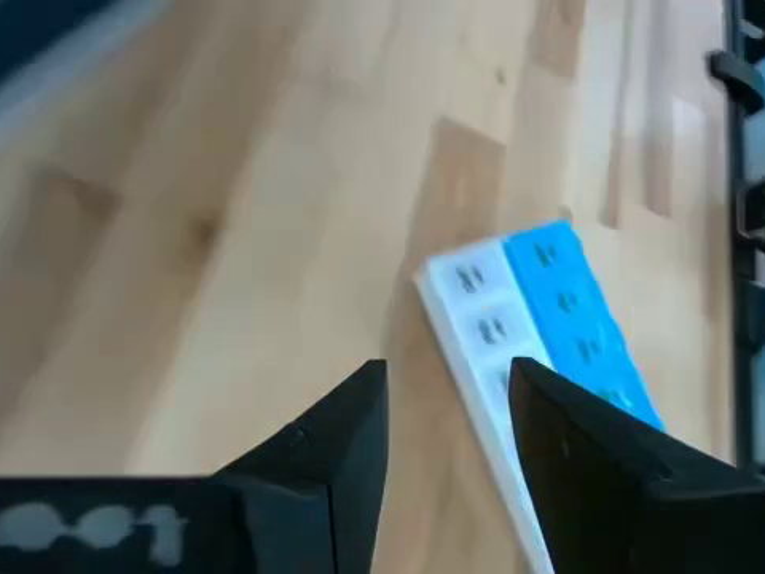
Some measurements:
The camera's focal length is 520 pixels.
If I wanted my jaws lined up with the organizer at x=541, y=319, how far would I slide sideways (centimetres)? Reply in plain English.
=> Compared with the fingertips, the organizer at x=541, y=319 sits off to the side by 5.5 centimetres right.
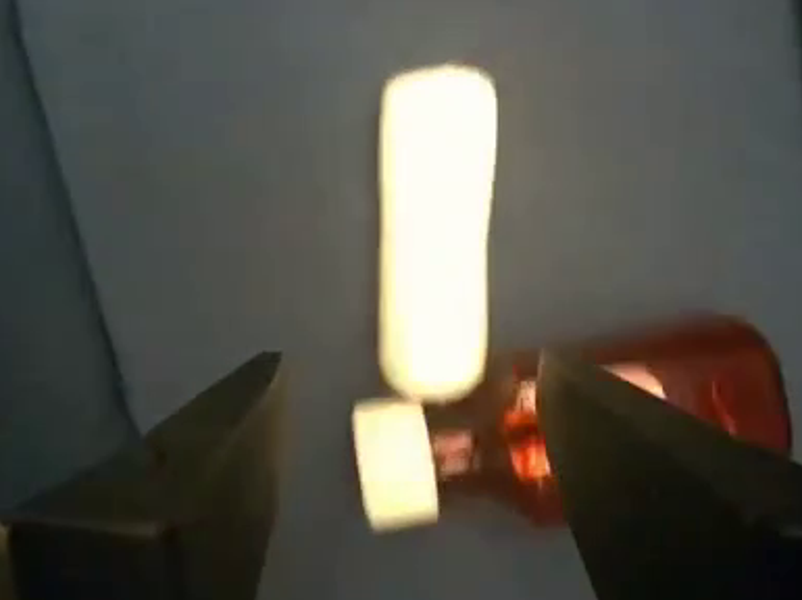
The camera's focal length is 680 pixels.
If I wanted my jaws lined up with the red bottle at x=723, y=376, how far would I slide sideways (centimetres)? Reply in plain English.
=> Compared with the fingertips, the red bottle at x=723, y=376 sits off to the side by 8.3 centimetres right.
